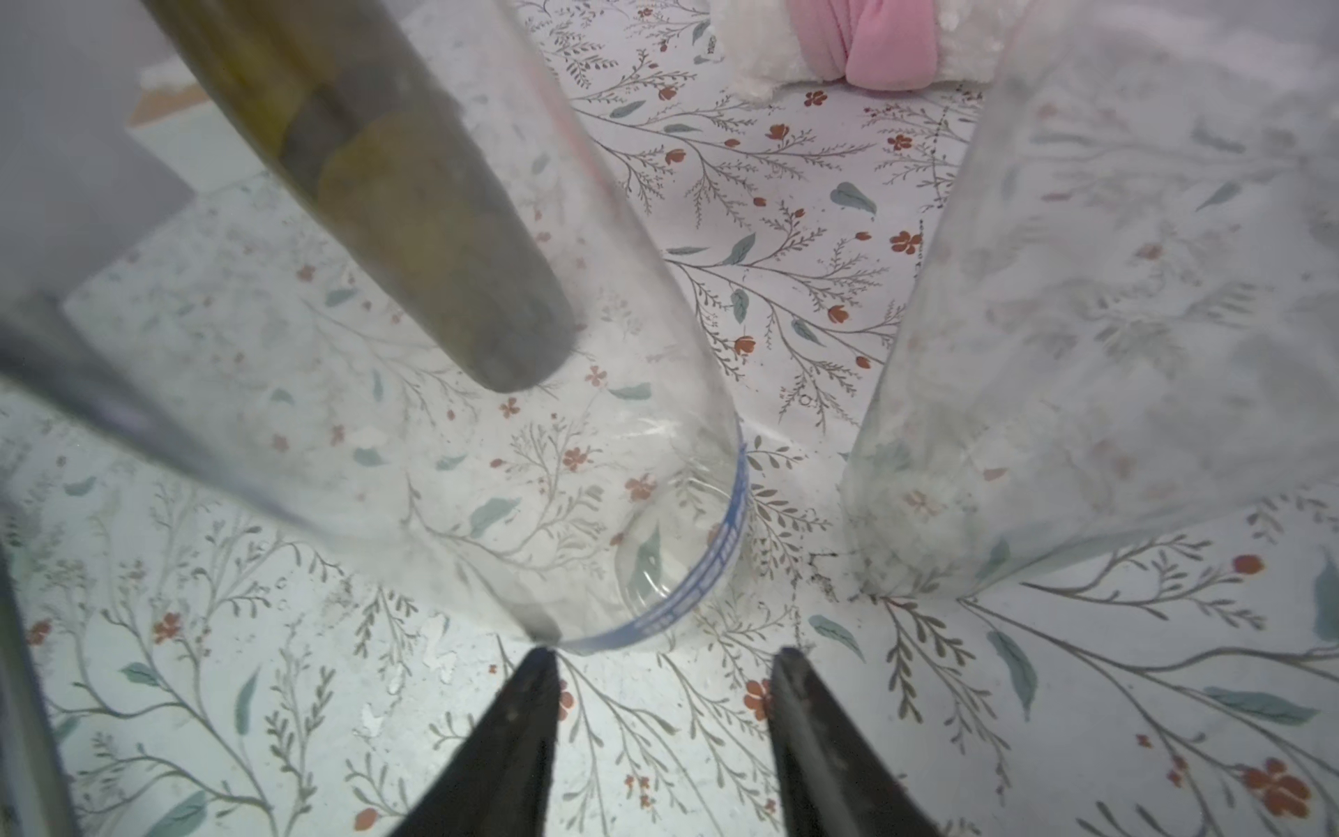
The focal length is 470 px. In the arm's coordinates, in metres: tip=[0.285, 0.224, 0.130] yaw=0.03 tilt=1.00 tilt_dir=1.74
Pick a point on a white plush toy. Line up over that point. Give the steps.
White plush toy: pixel (890, 44)
Spot straight below the gripper: (725, 690)
Gap right in the picture ≈ 0.121 m
Gap up in the picture ≈ 0.308 m
Picture right, in the arm's axes = (cos(yaw), sin(yaw)) = (cos(0.03), sin(0.03)) = (1.000, 0.030)
Picture up, in the arm's axes = (-sin(yaw), cos(yaw)) = (-0.030, 1.000)
Move = gap right · picture right + gap up · picture up = 0.121 · (1.000, 0.030) + 0.308 · (-0.030, 1.000) = (0.112, 0.312) m
Goal = tip + move = (0.285, 0.224) + (0.112, 0.312) = (0.397, 0.536) m
Distance to move = √(0.112² + 0.312²) = 0.331 m
Lined up before moving (within 0.02 m)? 0.331 ≥ 0.02, so no
